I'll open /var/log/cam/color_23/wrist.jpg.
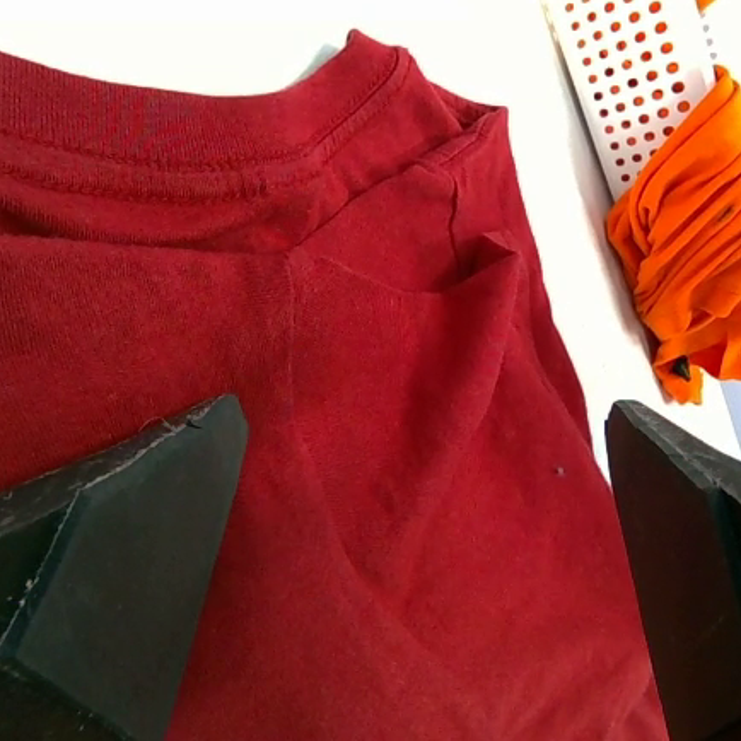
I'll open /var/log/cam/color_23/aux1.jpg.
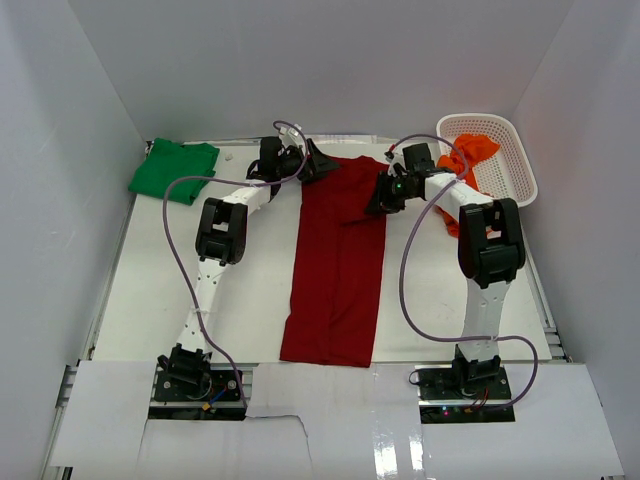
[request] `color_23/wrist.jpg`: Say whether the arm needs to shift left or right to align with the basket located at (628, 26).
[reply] right
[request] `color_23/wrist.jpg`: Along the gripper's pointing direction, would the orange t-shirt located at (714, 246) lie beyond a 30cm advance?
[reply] no
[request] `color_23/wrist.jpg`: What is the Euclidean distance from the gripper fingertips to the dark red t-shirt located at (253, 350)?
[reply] roughly 4.0cm
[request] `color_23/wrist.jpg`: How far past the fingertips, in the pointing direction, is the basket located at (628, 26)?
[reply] roughly 30.7cm
